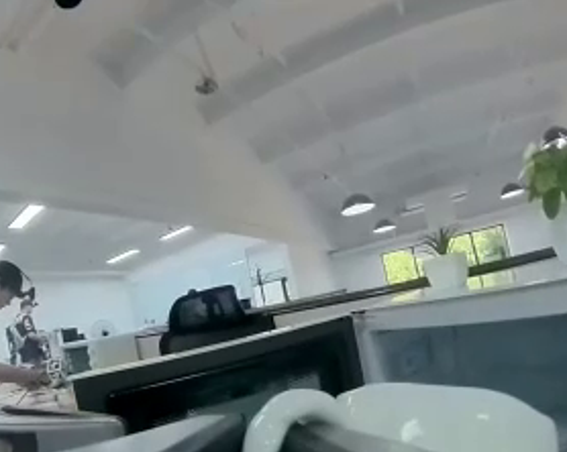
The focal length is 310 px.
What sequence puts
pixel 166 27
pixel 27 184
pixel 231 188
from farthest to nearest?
pixel 231 188 → pixel 166 27 → pixel 27 184

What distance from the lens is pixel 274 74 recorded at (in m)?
3.577

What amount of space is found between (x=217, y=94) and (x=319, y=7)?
5.185 ft

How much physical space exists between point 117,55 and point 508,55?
460.8 cm

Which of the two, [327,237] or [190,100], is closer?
[190,100]

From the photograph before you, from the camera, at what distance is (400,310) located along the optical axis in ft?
1.171

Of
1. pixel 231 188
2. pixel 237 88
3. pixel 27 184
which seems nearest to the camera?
pixel 27 184

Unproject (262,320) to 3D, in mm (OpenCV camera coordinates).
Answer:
(-84, 376, 1176)

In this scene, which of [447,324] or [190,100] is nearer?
[447,324]

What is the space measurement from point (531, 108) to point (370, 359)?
5.741 meters

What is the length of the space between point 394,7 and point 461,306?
12.073 feet

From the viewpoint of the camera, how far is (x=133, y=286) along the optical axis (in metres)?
5.088

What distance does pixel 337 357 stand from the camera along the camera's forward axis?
377 millimetres

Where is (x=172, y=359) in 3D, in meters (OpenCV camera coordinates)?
(-0.115, 0.136, 0.285)

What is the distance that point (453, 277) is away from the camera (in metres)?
0.390

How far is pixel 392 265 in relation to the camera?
5904mm

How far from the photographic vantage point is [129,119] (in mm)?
3073

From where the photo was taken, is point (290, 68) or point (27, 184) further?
point (290, 68)

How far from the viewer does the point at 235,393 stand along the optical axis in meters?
0.311

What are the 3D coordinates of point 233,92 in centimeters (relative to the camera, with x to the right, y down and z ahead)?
(-60.6, -167.6, 372.1)

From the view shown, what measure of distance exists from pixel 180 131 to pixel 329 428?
159.03 inches

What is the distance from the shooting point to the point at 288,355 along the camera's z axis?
1.142 ft

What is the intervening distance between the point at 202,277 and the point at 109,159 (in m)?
2.876
